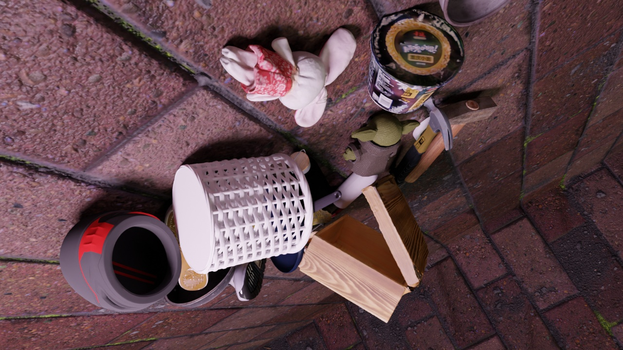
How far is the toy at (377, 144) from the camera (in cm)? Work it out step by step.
Edges: (394, 115), (353, 172)
Actual size ≈ 14.7 cm
Size in the image = √((394 − 353)² + (172 − 115)²) = 70 px
Focal length ≈ 450 px
Depth = focal length × actual size / size in the image = 450 × 14.7 / 70 = 94.5 cm
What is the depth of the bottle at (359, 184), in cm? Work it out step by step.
Edges: (335, 205), (386, 161)
Actual size ≈ 16.6 cm
Size in the image = √((386 − 335)² + (205 − 161)²) = 67 px
Depth = focal length × actual size / size in the image = 450 × 16.6 / 67 = 111.5 cm
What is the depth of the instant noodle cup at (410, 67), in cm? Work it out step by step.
Edges: (412, 8), (412, 111)
Actual size ≈ 16.0 cm
Size in the image = 111 − 8 = 103 px
Depth = focal length × actual size / size in the image = 450 × 16.0 / 103 = 69.9 cm
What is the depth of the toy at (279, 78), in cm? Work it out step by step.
Edges: (220, 58), (352, 58)
Actual size ≈ 18.3 cm
Size in the image = 352 − 220 = 132 px
Depth = focal length × actual size / size in the image = 450 × 18.3 / 132 = 62.4 cm
